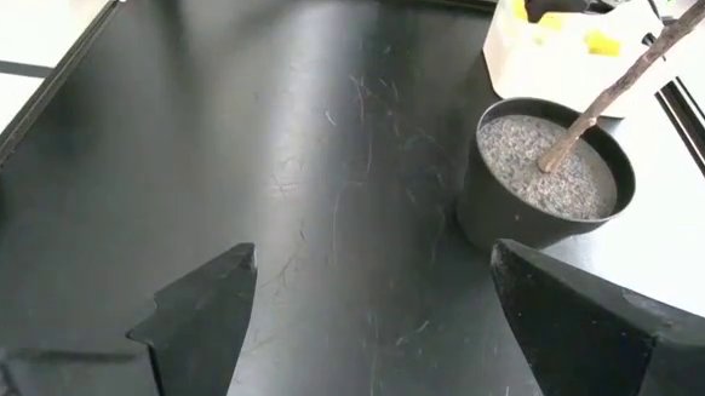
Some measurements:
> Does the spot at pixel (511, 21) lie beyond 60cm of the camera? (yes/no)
No
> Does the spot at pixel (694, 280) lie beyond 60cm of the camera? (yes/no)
No
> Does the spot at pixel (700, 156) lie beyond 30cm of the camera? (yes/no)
Yes
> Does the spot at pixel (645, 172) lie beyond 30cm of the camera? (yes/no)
Yes
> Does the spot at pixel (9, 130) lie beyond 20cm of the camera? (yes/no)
Yes
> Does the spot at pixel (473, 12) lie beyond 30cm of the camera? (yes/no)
Yes
